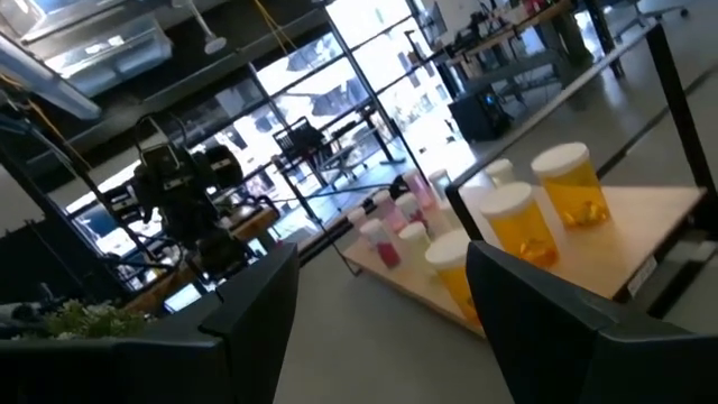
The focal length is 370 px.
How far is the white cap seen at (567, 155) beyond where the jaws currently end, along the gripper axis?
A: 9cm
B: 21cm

B

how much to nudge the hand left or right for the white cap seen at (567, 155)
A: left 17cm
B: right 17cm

B

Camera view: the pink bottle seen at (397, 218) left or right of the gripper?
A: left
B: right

B

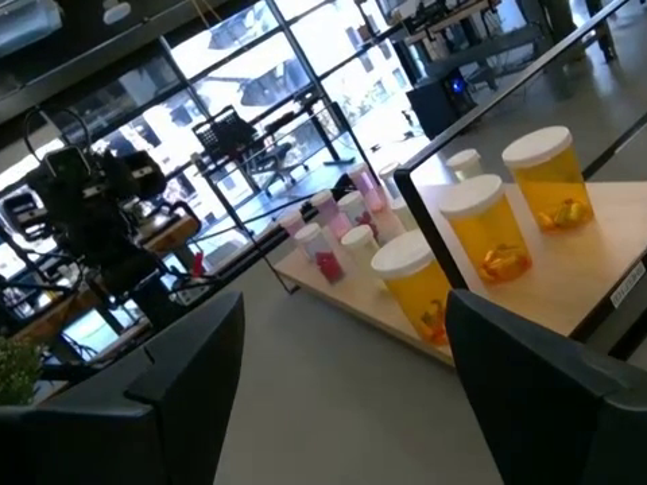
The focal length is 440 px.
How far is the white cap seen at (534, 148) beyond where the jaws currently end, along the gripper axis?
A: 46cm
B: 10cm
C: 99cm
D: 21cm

D

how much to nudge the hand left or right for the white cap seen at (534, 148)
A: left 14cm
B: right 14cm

B

